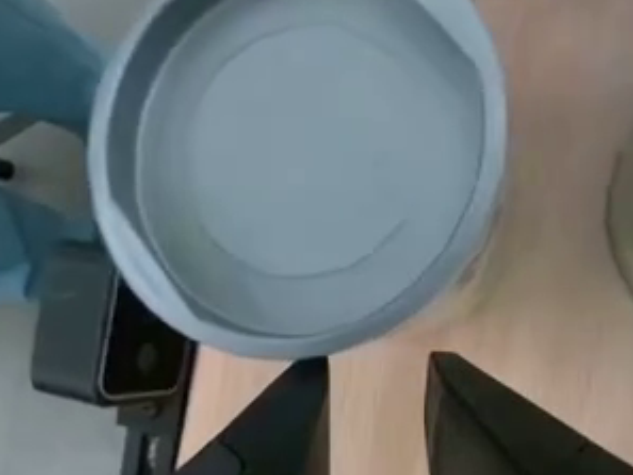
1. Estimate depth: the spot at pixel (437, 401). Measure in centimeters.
About 9.6 cm
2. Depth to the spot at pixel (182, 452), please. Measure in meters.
About 0.195 m
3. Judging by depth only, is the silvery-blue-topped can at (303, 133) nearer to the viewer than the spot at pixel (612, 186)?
Yep
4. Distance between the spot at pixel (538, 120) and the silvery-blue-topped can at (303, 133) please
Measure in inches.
About 3.7 in
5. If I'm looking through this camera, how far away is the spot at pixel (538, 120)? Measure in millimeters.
About 177 mm
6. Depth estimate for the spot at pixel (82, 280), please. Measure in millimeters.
About 199 mm
